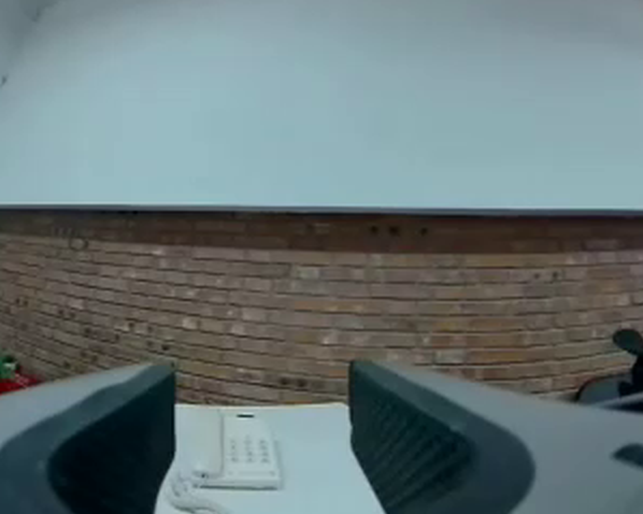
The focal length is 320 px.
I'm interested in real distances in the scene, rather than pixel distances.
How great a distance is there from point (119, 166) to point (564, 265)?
6.198 ft

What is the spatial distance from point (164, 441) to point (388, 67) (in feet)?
4.632

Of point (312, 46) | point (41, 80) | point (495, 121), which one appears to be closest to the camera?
point (495, 121)

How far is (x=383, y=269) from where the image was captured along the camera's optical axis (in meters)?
1.219

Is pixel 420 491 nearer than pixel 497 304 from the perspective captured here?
Yes

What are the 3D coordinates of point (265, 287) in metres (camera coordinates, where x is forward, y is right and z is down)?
(1.232, -0.210, 0.118)

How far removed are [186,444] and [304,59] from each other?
54.89 inches

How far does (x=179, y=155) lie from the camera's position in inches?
46.97

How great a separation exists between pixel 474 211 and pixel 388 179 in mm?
325

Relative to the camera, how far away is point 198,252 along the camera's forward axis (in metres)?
1.272

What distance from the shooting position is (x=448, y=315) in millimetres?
1180

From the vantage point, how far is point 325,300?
121.3cm

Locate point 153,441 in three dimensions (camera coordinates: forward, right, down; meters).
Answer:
(0.078, -0.044, 0.053)

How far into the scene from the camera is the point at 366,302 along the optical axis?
1.204 m

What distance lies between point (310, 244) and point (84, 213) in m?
1.138

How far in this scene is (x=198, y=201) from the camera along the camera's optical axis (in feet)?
3.798

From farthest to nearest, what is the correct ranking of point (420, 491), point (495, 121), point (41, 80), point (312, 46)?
1. point (41, 80)
2. point (312, 46)
3. point (495, 121)
4. point (420, 491)

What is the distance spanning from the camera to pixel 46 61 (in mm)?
1376

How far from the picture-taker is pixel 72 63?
1347 mm

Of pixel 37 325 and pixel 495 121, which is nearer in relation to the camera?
pixel 495 121

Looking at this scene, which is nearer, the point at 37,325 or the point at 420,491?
the point at 420,491

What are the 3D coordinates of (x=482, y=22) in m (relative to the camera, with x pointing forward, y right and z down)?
(1.196, 0.772, -1.013)

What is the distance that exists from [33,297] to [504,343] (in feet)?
6.970
